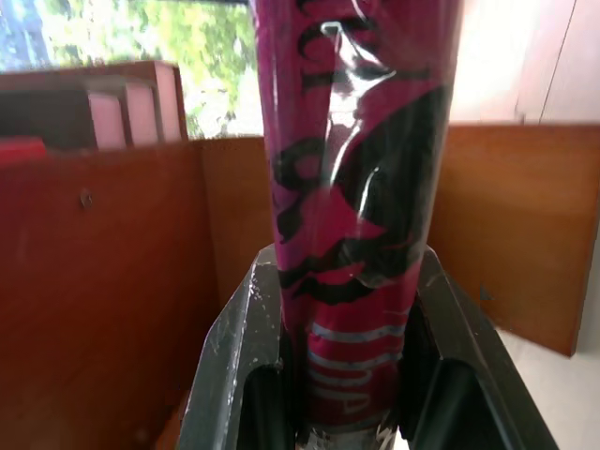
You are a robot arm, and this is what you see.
From where this photo was taken, how far away is pixel <583, 303> in millimeters? Return JSON.
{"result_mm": 252}
Pixel <236, 293> and pixel <583, 303>: distance in millimeters? Return JSON.
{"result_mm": 277}
Next: pixel <537, 172> or pixel <236, 293>, which is closer to the camera? Return JSON.
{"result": "pixel <236, 293>"}
Is it more than 30 mm from the camera to pixel <419, 292>? Return JSON.
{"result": true}
How far from the camera would you say pixel <374, 349> is in millimeters? Return JSON.
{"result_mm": 58}
